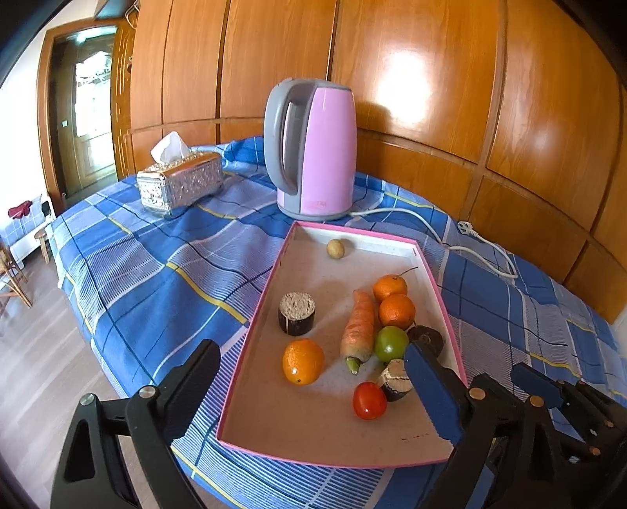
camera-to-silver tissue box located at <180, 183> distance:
38 centimeters.
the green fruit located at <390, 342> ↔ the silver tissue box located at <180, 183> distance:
43 centimeters.
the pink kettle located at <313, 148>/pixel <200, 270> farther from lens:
The pink kettle located at <313, 148>.
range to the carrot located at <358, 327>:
20 centimeters.
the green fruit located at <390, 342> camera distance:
19 centimeters.
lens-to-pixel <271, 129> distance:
27 centimeters.
